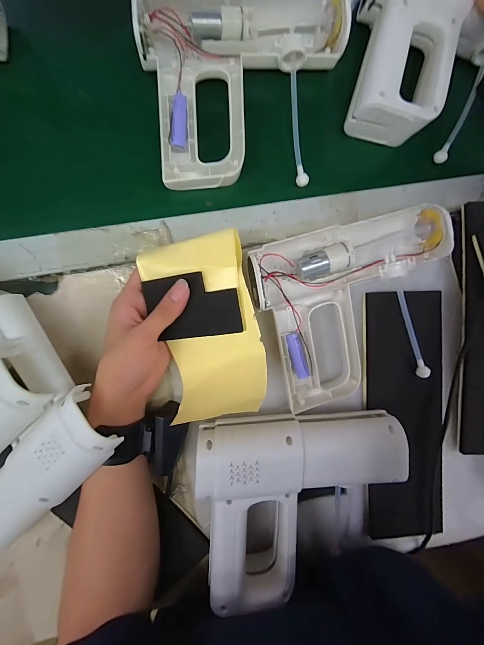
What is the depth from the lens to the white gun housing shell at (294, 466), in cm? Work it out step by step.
Edges: (195, 480), (408, 479)
Actual span across the line of sight ≈ 22.6 cm
Apparent span = √((408 − 195)² + (480 − 479)²) = 213 px
Focal length ≈ 290 px
Depth = focal length × actual span ÷ apparent span = 290 × 22.6 ÷ 213 = 30.8 cm
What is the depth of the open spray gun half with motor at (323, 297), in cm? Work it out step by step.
Edges: (251, 297), (453, 229)
Actual span across the line of sight ≈ 23.6 cm
Apparent span = √((453 − 251)² + (297 − 229)²) = 213 px
Depth = focal length × actual span ÷ apparent span = 290 × 23.6 ÷ 213 = 32.1 cm
